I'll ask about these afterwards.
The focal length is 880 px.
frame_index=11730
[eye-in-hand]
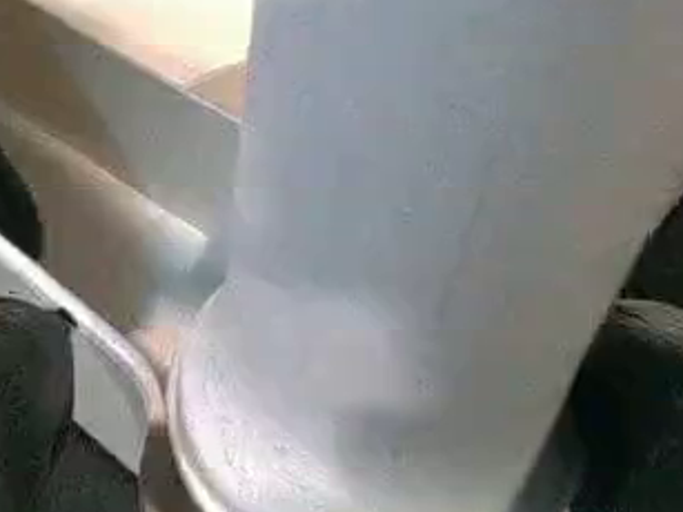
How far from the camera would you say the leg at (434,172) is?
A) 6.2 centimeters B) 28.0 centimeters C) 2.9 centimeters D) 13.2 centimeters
A)
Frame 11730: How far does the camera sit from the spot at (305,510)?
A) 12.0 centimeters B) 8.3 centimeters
B)
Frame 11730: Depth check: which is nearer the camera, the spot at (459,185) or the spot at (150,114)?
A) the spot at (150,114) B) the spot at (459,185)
B)
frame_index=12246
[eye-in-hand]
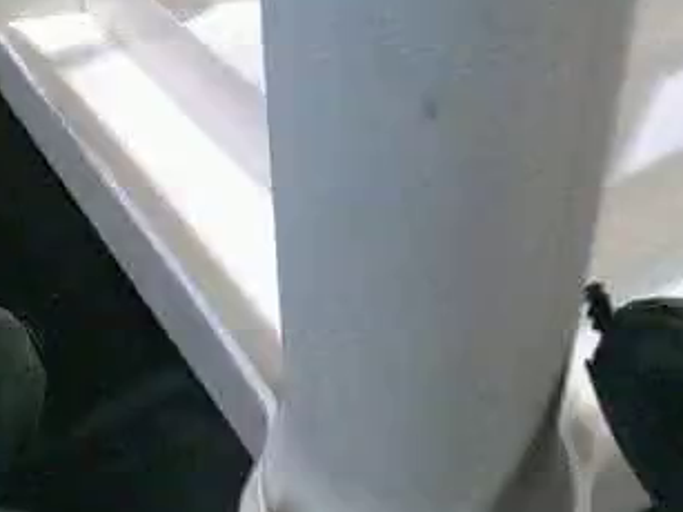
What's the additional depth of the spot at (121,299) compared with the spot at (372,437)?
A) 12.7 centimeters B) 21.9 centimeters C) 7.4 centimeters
A)
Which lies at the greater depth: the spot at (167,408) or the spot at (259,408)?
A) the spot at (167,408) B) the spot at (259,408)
A)
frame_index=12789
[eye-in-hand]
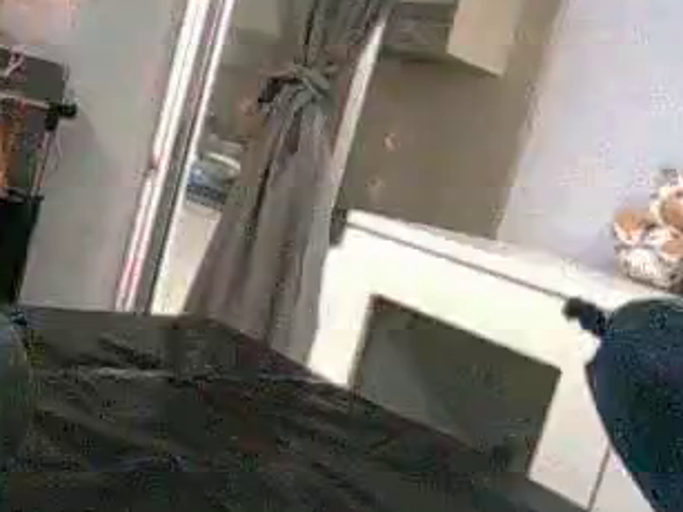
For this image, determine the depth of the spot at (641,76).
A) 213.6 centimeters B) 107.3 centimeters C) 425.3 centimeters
B)
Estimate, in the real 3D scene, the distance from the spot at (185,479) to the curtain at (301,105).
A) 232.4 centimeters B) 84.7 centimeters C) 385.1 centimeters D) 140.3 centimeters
B)
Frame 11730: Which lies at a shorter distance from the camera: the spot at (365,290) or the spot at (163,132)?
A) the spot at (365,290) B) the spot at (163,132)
A)
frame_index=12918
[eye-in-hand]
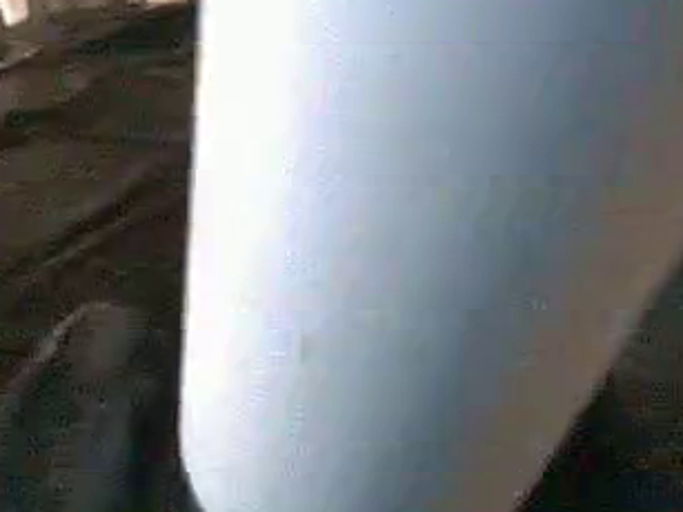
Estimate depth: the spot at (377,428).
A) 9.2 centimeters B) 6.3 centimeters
B)
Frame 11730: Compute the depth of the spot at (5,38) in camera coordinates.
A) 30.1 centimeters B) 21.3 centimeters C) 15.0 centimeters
B)
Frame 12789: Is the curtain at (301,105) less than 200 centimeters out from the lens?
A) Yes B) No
A)
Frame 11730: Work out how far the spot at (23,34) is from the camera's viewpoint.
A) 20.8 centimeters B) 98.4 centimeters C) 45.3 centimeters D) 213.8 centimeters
A)
